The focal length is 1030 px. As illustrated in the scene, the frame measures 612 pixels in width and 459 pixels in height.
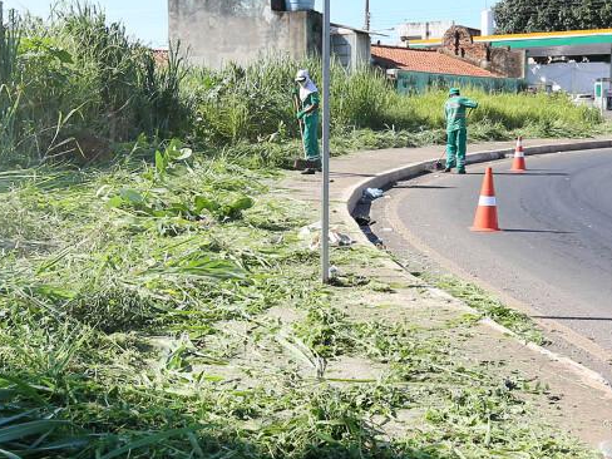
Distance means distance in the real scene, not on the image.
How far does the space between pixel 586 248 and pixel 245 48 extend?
2085 cm

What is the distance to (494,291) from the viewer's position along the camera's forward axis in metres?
7.94

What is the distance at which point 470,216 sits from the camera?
12.6m

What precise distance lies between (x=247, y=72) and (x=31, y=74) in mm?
11023

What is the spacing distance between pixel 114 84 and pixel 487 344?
9.24 metres

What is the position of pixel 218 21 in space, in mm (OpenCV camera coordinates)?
(-2574, -6103, 30408)

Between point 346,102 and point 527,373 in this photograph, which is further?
point 346,102

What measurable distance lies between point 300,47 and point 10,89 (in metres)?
19.2

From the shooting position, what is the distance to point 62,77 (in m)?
11.9

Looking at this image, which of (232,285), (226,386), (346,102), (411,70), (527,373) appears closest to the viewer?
(226,386)

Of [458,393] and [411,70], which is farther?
[411,70]

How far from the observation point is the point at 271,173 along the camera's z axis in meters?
14.8

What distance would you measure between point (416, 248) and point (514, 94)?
26.1 metres

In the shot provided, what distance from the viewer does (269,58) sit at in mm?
26414

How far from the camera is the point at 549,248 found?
1028 centimetres

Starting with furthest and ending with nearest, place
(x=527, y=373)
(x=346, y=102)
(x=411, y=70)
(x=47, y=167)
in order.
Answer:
1. (x=411, y=70)
2. (x=346, y=102)
3. (x=47, y=167)
4. (x=527, y=373)

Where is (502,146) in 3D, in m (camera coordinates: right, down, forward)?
(4.70, -2.02, 26.10)

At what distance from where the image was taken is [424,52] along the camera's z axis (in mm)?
61859

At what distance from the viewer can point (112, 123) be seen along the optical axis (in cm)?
1357

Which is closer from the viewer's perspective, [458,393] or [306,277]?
[458,393]

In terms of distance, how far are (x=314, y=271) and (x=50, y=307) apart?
2.79m

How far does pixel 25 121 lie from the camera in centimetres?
1088

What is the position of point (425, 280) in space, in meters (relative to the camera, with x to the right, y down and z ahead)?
(0.85, 0.37, 7.66)
